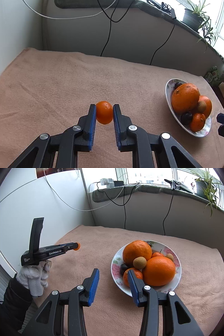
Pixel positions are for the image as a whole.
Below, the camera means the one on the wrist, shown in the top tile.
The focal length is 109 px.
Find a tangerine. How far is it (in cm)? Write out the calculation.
Pixel: (104, 112)
Opposite edges: (103, 100), (104, 124)
Size in the image = √((104 − 103)² + (124 − 100)²) = 24 px
Physical size ≈ 2.8 cm
Distance from the camera = focal length × physical size / size in the image = 109 × 2.8 / 24 = 12.7 cm
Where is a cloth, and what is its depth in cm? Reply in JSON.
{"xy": [45, 86], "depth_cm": 19.0}
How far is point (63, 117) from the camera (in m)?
0.156
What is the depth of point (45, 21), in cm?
33.4
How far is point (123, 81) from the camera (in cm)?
24.7
